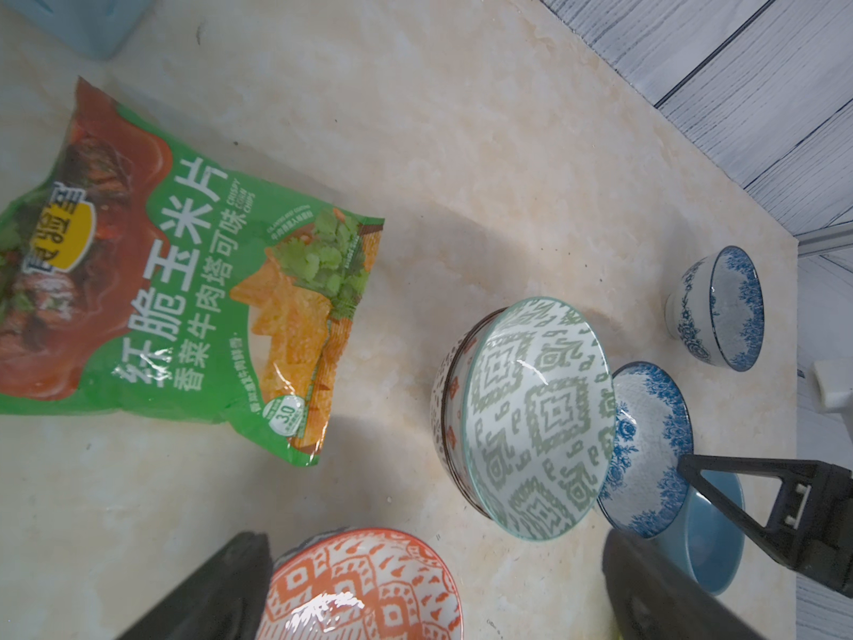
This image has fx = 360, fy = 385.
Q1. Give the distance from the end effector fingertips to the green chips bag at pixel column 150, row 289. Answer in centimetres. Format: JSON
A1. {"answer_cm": 13.2}

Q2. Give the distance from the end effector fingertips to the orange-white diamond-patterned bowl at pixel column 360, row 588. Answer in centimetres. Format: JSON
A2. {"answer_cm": 14.1}

